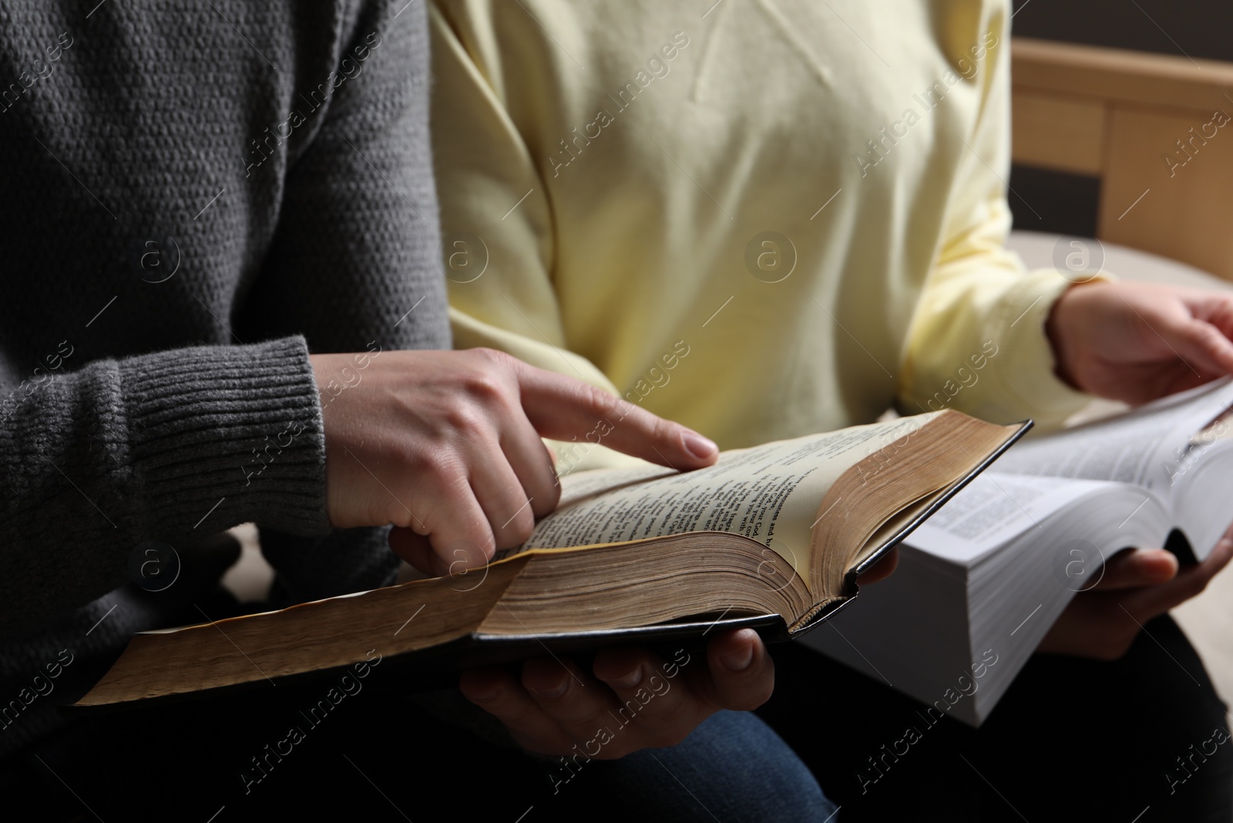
Input: what depth is the open book located at (616, 567) at
Report lengths in millimeters. A rough figure will do. Just the number.
Output: 461
Input: Camera distance of the spot at pixel (540, 403) (millimeters)? A rough figure will do. Just the number.
Output: 550
Input: What's the length of the vector from the spot at pixel (213, 76) to the open book located at (616, 567) (millimeters)? A rough figure will do. Just the number.
Output: 273
Input: Report the point-to-point distance between the spot at pixel (781, 569) and the spot at pixel (21, 482). Report lengths in millimeters. A rough figure will do. Just the number.
Output: 262
